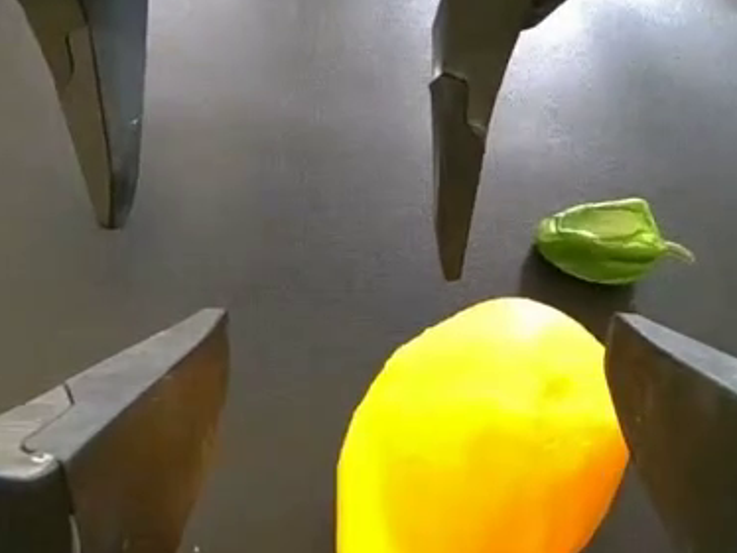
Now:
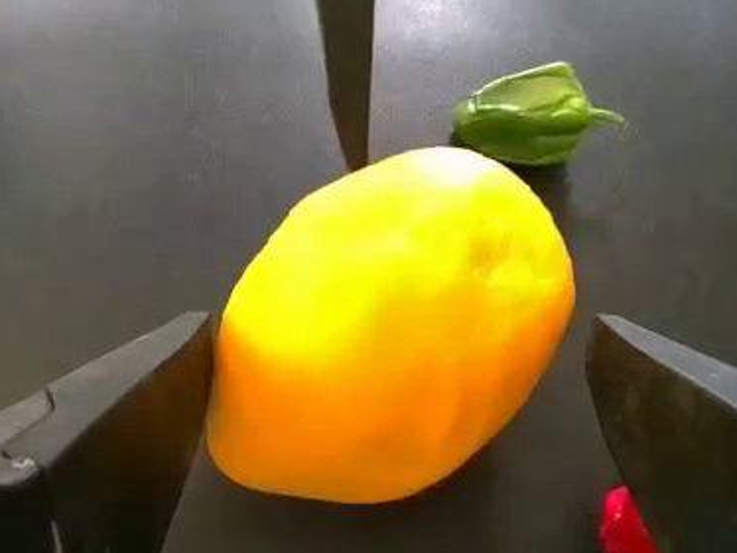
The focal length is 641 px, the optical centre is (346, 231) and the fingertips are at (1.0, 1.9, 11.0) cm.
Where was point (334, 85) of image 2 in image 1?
[441, 216]
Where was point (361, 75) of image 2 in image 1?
[465, 213]
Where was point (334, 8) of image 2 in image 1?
[449, 159]
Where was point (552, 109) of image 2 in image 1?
[625, 240]
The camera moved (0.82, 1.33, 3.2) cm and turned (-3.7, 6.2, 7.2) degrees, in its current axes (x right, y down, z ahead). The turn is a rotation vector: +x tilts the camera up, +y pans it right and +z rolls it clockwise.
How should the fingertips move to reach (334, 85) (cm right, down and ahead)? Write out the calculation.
In image 1: (441, 216)
Lens distortion: small
Without the rotation = (441, 216) rotated by (3.7, -6.2, -7.2) degrees = (366, 167)
Shift in y = 167 - 85 = 82 px
Pixels from centre = 167 - 231 = -64 px
Depth = (focal length × move down - pixels from centre × move ahead) / shift = (641 × 1.33 - (-64) × 3.2) / 82 = (852.53 - (-204.8)) / 82 = 1057.33 / 82 = 12.9 cm
Right of the camera = (x - centre x) × depth / focal length = (334 - 346) × 12.9 / 641 = -0.2 cm
Down from the camera = (y - centre y) × depth / focal length = (85 - 231) × 12.9 / 641 = -2.9 cm
From the fingertips = (right, down, depth) - fingertips = (-0.2, -2.9, 12.9) - (1.0, 1.9, 11.0) = (-1.2, -4.8, 1.9) cm
If I closed now, would that point be between the fingertips? no
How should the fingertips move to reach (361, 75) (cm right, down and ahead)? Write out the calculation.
In image 1: (465, 213)
Lens distortion: small
Without the rotation = (465, 213) rotated by (3.7, -6.2, -7.2) degrees = (389, 162)
Shift in y = 162 - 75 = 87 px
Pixels from centre = 162 - 231 = -69 px
Depth = (focal length × move down - pixels from centre × move ahead) / shift = (641 × 1.33 - (-69) × 3.2) / 87 = (852.53 - (-220.8)) / 87 = 1073.33 / 87 = 12.3 cm
Right of the camera = (x - centre x) × depth / focal length = (361 - 346) × 12.3 / 641 = 0.3 cm
Down from the camera = (y - centre y) × depth / focal length = (75 - 231) × 12.3 / 641 = -3.0 cm
From the fingertips = (right, down, depth) - fingertips = (0.3, -3.0, 12.3) - (1.0, 1.9, 11.0) = (-0.7, -4.9, 1.3) cm
If I closed now, would that point be between the fingertips? no
